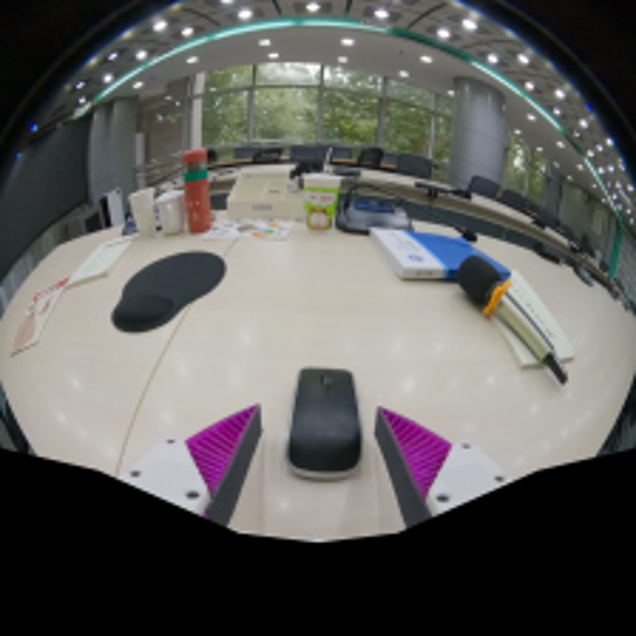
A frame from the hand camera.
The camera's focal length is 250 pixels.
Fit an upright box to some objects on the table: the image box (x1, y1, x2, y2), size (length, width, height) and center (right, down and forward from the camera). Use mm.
- black electronic device: [287, 369, 361, 480], [101, 54, 30], [6, 87, 197] mm

